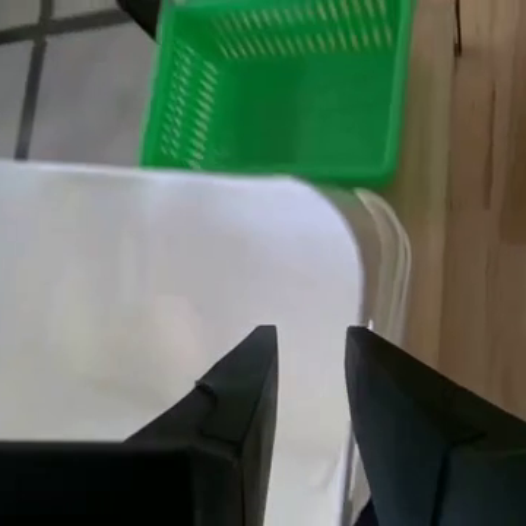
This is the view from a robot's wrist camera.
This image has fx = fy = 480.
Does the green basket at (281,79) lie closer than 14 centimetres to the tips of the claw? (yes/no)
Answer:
No.
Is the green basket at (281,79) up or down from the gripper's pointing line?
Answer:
Up.
